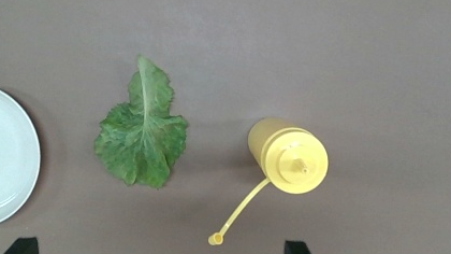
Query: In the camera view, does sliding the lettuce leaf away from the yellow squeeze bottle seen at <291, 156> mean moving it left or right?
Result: left
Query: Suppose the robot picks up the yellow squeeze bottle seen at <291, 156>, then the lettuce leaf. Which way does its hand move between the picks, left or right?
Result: left
